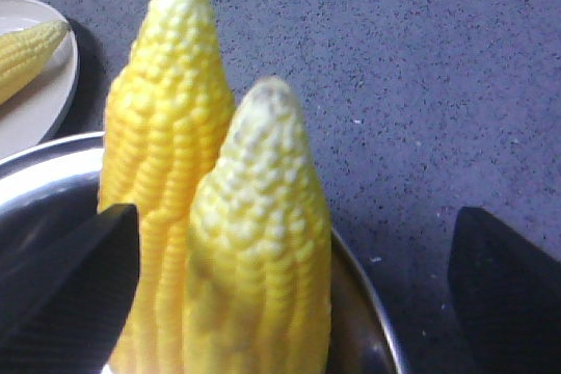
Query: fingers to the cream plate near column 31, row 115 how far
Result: about 35.8 centimeters
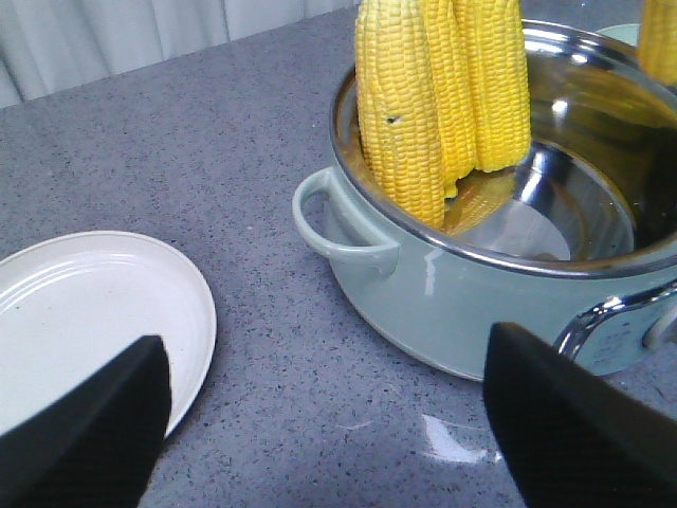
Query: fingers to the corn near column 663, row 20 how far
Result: about 20.9 centimeters
